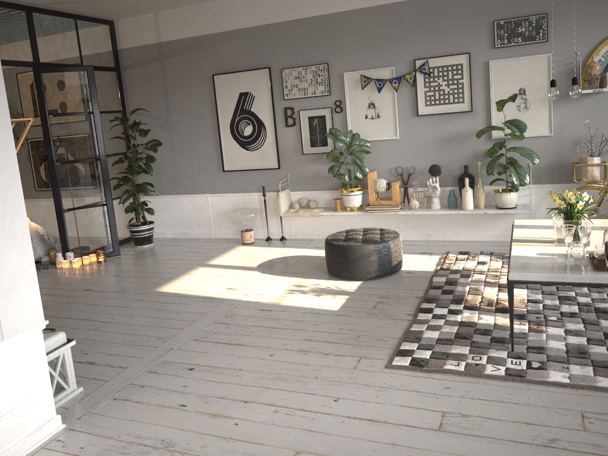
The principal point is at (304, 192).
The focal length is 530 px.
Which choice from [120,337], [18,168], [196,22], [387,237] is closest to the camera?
[18,168]

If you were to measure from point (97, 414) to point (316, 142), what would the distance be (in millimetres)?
4031

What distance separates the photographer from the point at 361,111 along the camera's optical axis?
597cm

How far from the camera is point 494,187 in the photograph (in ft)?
18.3

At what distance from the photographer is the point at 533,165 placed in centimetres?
540

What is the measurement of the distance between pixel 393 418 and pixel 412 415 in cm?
10

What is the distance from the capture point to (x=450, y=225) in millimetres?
5826

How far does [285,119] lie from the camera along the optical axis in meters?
6.36

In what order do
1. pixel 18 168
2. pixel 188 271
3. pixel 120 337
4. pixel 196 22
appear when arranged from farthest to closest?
pixel 196 22 > pixel 188 271 > pixel 120 337 > pixel 18 168

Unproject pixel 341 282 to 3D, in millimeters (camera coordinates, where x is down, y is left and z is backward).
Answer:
(813, -340, -4735)

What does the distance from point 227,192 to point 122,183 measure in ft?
4.97

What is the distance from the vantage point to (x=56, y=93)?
6059 mm

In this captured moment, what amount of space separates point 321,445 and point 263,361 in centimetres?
95

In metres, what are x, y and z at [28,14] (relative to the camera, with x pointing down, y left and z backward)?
(-1.99, 3.08, -5.88)

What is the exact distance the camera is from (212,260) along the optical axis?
19.2 ft

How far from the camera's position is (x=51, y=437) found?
2696 millimetres

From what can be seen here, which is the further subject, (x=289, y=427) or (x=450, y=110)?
(x=450, y=110)

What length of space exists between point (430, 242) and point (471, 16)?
7.92 feet

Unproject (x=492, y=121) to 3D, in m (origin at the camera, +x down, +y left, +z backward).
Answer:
(-0.73, -1.95, -5.45)

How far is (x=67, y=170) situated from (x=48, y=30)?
5.39 feet

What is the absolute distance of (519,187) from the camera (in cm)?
547

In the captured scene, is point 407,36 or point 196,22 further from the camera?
point 196,22

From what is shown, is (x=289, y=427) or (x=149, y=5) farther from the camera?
(x=149, y=5)
